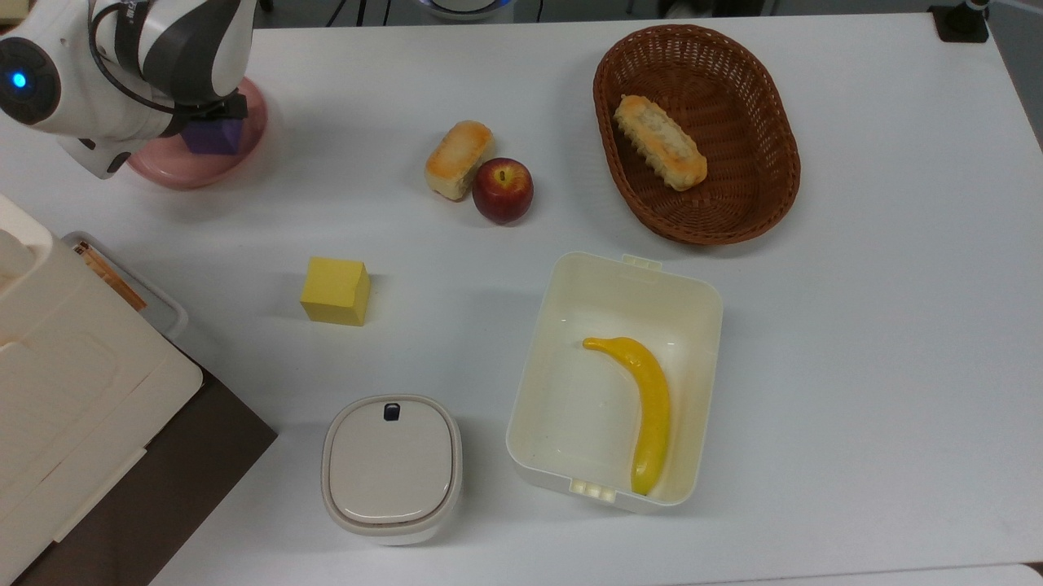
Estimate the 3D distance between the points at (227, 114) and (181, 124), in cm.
5.5
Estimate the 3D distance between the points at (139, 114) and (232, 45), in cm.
14.5
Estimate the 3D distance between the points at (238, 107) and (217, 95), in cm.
21.2
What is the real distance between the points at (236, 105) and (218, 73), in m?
0.234
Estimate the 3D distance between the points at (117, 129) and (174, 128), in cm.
10.2
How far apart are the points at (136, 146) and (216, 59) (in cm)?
19.3
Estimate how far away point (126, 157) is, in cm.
77.9
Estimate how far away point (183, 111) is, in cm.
80.9
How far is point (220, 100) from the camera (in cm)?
84.4
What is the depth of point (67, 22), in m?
0.612
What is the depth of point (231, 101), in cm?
85.6
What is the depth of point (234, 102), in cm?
86.7
